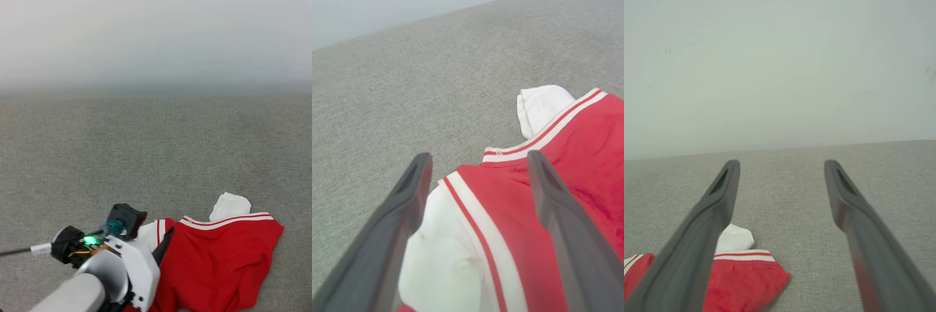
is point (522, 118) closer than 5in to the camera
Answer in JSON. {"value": false}
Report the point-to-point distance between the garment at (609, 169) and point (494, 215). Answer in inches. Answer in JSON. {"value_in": 3.9}
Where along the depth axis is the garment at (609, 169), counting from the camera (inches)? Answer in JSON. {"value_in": 7.1}
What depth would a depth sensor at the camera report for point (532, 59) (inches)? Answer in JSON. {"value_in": 11.5}
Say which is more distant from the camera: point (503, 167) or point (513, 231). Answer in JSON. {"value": "point (503, 167)"}
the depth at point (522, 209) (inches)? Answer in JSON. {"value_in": 6.8}
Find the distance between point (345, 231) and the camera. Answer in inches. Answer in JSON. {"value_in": 7.5}
